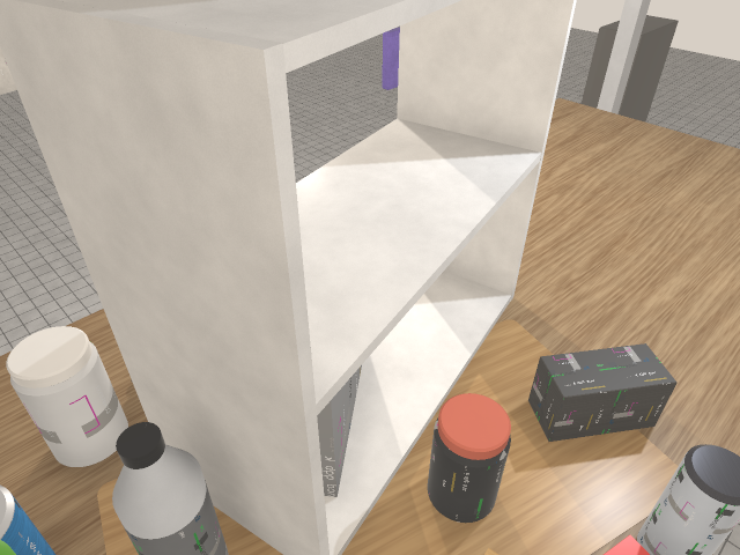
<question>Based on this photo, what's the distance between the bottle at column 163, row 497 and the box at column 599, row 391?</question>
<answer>42.1 centimeters</answer>
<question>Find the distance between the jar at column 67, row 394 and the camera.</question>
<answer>50.9 centimeters</answer>
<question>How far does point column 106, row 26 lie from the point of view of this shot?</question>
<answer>24.8 centimeters</answer>
